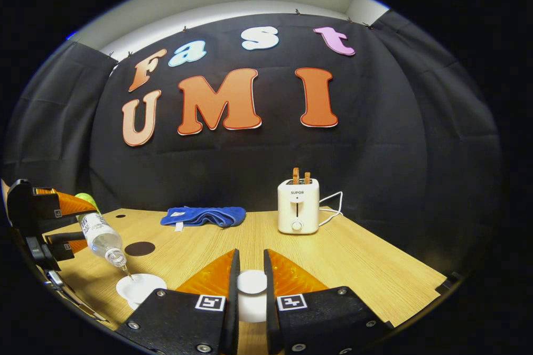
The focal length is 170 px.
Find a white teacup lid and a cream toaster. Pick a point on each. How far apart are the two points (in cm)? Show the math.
White teacup lid: pixel (252, 283), depth ≈ 9.9 cm
Cream toaster: pixel (298, 206), depth ≈ 44.7 cm
Difference in the image plane ≈ 13.4 cm
Depth difference = 44.7 - 9.9 = 34.8 cm
Distance = sqrt(difference in the image plane^2 + depth difference^2) = sqrt(13.4^2 + 34.8^2) = 37.3 cm
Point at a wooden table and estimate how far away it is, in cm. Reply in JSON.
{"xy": [358, 267], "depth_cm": 24.1}
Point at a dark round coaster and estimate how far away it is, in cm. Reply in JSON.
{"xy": [140, 248], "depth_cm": 39.0}
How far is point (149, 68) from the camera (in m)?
0.697
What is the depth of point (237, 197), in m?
0.723
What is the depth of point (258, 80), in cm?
61.3
